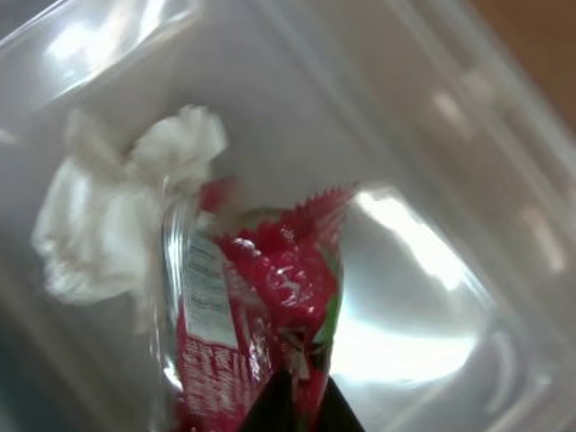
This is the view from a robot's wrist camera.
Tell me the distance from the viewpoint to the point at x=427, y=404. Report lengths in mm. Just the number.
217
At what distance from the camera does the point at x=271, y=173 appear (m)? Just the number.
0.226
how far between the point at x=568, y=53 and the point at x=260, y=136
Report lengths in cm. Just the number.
17.2
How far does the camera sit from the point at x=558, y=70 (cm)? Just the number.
24.3
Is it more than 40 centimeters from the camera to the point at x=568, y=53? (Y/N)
N.
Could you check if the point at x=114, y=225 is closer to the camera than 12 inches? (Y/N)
Y.
